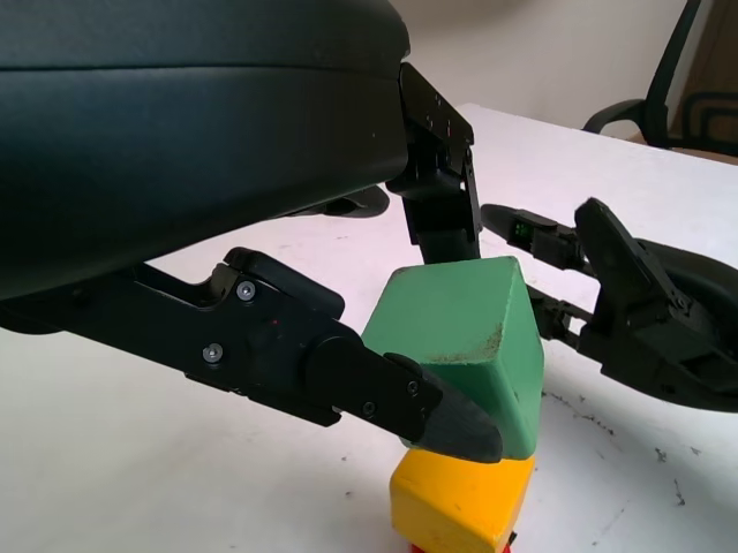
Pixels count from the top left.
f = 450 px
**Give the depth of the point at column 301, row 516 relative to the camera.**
Looks like 273 millimeters.

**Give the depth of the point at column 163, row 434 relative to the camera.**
Looks like 323 millimeters.

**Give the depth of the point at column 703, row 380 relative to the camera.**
Looks like 198 millimeters.

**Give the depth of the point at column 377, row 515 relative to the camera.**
Looks like 269 millimeters.

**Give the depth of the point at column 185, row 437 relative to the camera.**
Looks like 320 millimeters.

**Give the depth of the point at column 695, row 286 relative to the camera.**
Looks like 198 millimeters.

